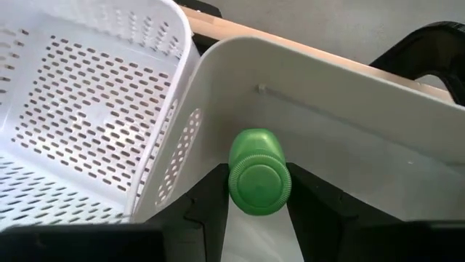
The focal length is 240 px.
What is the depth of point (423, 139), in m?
0.142
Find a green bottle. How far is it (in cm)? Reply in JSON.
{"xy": [259, 182], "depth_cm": 8.8}
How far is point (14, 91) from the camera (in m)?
0.208
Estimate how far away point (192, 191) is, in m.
0.076
